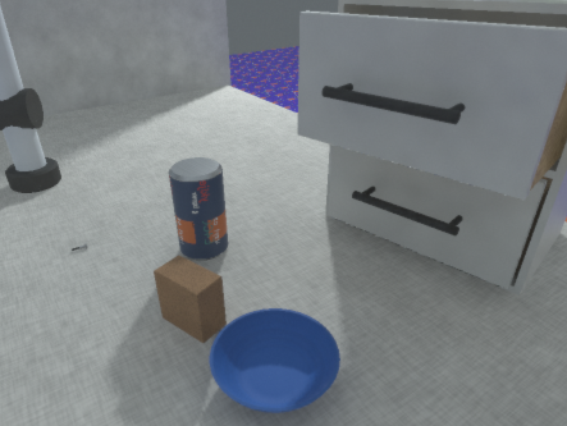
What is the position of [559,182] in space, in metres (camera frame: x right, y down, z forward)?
(0.272, -0.030, 0.432)

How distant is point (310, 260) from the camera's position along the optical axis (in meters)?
0.561

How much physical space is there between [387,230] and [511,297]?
16.4 cm

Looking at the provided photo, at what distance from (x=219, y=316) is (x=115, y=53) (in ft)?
3.193

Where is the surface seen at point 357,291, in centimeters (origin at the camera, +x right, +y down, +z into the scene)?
(8.8, 9.3, 50.9)

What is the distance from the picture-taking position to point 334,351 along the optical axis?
391 mm

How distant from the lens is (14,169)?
72.9cm

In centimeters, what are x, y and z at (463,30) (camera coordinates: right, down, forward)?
(14.7, -14.9, 35.8)

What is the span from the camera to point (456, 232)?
1.562 ft

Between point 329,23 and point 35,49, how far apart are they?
920mm

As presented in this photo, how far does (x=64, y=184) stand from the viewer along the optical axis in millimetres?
756

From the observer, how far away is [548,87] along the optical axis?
334 millimetres

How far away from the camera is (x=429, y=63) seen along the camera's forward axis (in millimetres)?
386

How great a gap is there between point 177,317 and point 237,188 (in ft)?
1.101

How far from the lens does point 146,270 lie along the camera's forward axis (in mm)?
540

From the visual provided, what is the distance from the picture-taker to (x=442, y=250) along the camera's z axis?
53.6cm
